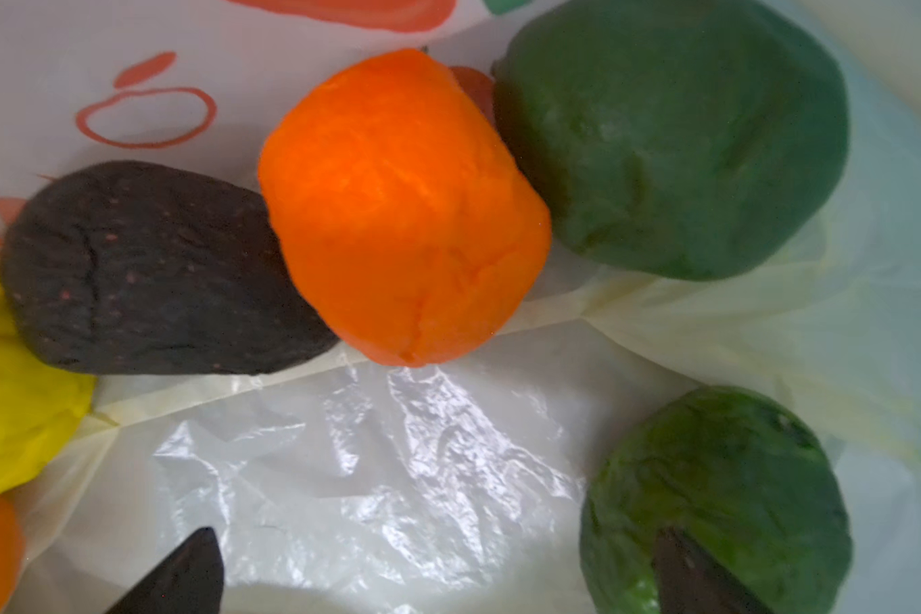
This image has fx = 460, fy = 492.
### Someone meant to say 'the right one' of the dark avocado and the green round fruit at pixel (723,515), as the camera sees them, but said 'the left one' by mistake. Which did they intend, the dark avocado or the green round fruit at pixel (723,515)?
The green round fruit.

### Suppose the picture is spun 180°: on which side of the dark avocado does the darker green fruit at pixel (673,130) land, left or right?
Left.

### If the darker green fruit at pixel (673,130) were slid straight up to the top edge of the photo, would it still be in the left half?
No.

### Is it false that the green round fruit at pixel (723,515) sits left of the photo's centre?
Yes.

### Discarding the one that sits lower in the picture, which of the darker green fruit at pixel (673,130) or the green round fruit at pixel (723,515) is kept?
The darker green fruit.

